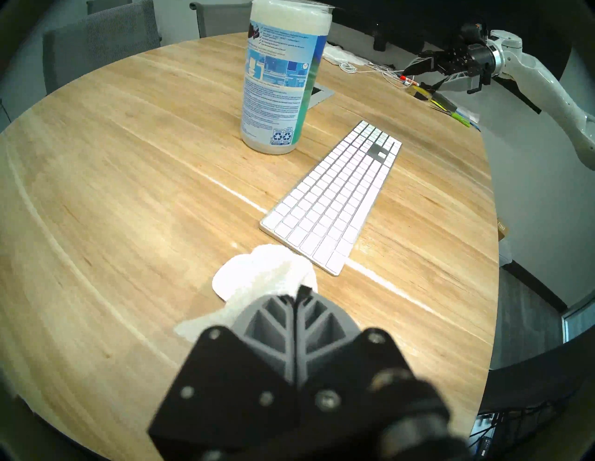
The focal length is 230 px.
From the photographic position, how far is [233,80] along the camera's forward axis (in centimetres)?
54.4

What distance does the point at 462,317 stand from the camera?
27.0 centimetres

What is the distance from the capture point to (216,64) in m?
0.593

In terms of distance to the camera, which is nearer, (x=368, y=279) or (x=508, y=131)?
(x=368, y=279)

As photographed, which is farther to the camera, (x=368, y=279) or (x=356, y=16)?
(x=356, y=16)

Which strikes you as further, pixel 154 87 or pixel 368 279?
pixel 154 87

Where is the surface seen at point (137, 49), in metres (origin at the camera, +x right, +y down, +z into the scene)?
(-0.590, -0.670, 0.672)

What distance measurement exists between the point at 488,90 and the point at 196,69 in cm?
131.4

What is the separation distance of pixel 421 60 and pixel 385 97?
0.380 m

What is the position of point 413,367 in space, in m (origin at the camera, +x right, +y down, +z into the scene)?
(0.127, 0.148, 0.220)

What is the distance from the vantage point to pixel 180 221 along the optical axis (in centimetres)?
26.5

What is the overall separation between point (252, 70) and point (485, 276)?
468mm

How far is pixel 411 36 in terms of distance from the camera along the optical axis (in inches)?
32.81

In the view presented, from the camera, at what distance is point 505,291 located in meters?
1.337

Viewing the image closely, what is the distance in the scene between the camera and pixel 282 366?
0.229ft

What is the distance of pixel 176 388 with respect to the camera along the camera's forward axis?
0.180 ft

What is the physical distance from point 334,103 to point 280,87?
0.348m

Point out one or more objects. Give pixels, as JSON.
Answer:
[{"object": "wipe", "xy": [264, 273]}]
